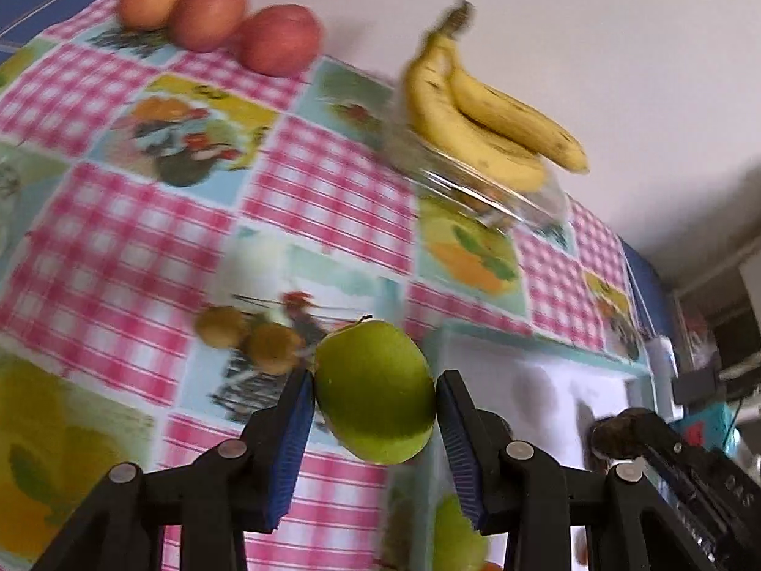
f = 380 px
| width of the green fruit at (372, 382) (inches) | 1.4 |
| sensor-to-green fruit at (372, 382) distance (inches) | 4.2 |
